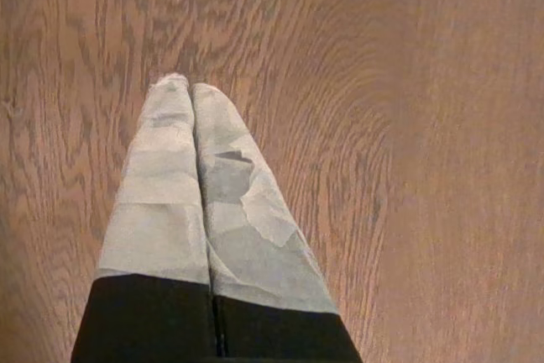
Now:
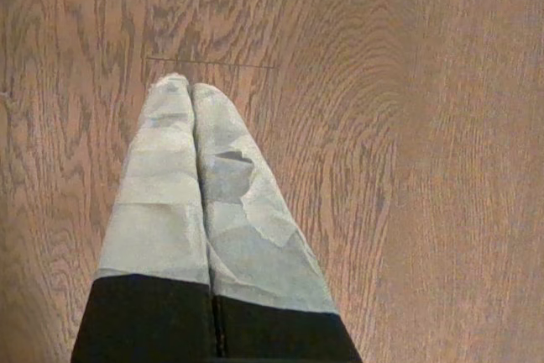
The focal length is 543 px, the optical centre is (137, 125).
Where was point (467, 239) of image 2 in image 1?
[462, 247]
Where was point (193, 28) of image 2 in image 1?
[192, 39]
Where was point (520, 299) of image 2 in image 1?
[516, 306]
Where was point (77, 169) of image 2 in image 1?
[78, 177]
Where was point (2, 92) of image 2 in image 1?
[4, 102]
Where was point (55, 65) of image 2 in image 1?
[57, 76]
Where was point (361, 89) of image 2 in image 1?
[356, 99]
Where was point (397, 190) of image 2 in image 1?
[393, 198]
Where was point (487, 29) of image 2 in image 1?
[478, 40]
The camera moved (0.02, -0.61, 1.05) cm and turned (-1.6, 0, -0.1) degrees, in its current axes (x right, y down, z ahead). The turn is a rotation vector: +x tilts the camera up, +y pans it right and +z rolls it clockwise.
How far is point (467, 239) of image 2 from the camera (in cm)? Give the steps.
In image 1: (462, 247)
Lens distortion: small
Without the rotation = (462, 247) rotated by (1.6, 0, 0.1) degrees = (460, 232)
Disparity in x = 460 - 467 = -7 px, too small to triangulate
Depth by eye: about 56.1 cm
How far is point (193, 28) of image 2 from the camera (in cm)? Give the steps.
In image 1: (192, 39)
Lens distortion: small
Without the rotation = (192, 39) rotated by (1.6, 0, 0.1) degrees = (192, 23)
Disparity in y = 23 - 28 = -5 px, too small to triangulate
Depth by eye: about 52.7 cm
